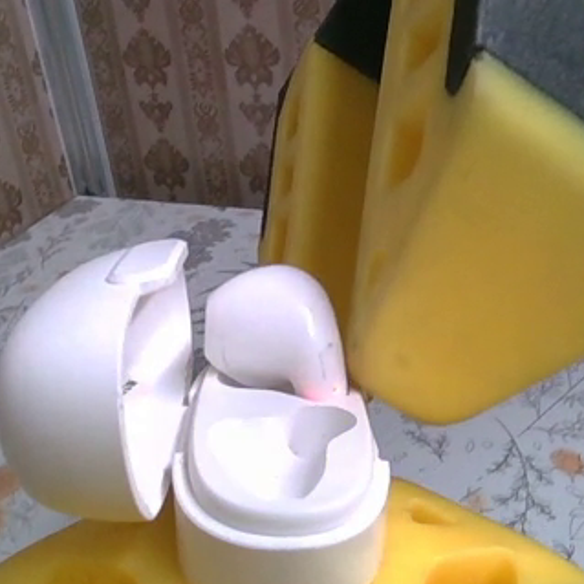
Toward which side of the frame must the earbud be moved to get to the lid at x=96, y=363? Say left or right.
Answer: left
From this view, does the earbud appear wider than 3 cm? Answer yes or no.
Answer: no
